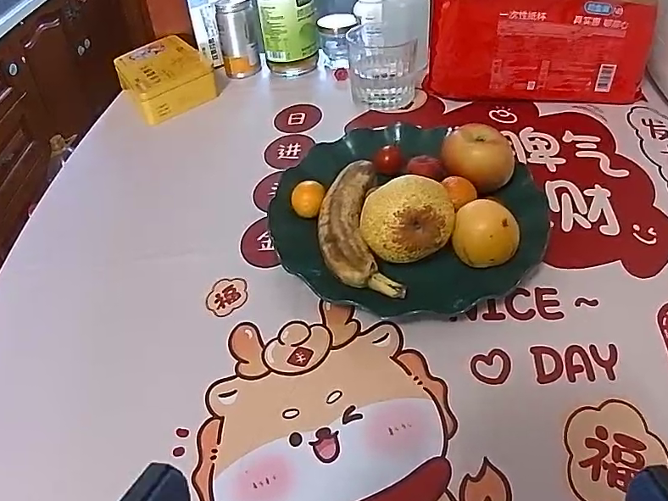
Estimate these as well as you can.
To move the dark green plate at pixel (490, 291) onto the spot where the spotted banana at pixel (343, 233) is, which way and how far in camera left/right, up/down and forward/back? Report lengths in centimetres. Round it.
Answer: 11 cm left, then 5 cm up, then 1 cm forward.
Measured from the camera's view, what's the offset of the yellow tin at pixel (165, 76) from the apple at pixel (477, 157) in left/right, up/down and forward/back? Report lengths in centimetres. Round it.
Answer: 36 cm left, then 17 cm up, then 13 cm forward.
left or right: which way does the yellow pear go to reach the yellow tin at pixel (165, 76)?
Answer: Left.
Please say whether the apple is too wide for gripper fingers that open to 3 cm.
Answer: Yes.
